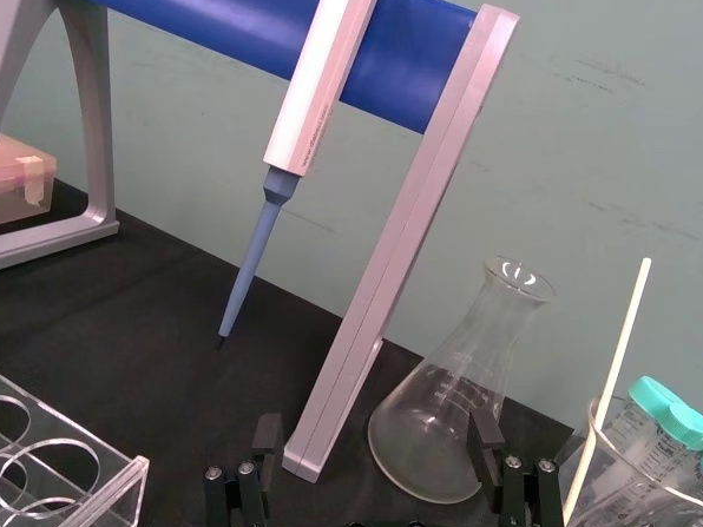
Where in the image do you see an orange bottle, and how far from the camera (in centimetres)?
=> not in view
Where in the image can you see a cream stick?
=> column 616, row 368
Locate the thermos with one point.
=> no thermos in view
